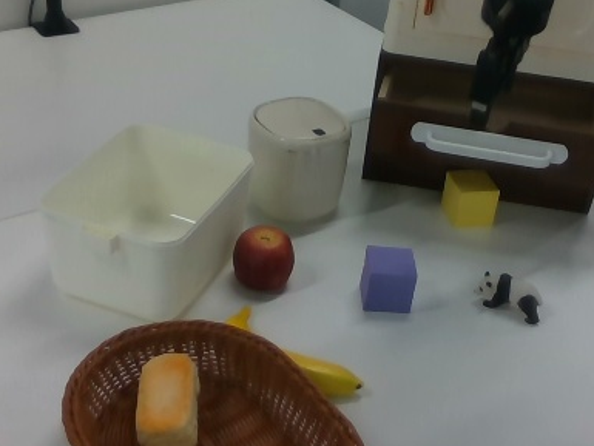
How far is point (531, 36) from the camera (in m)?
1.025
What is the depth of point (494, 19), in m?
1.022
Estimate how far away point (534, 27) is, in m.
1.018
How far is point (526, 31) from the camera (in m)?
1.019
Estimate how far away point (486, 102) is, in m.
1.043
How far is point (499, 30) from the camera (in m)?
1.025
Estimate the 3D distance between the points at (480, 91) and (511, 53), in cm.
5.5
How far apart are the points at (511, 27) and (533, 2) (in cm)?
3.5
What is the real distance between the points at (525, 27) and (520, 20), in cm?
1.0
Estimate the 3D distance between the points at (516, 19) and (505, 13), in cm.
1.3
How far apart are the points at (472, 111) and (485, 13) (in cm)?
11.6
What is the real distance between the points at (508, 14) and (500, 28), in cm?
1.9
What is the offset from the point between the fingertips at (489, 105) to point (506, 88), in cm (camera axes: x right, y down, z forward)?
2.5, -2.4, 2.4
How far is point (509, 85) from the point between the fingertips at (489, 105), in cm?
4.3
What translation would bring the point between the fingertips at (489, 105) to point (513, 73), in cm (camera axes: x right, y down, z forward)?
2.9, -4.0, 0.7
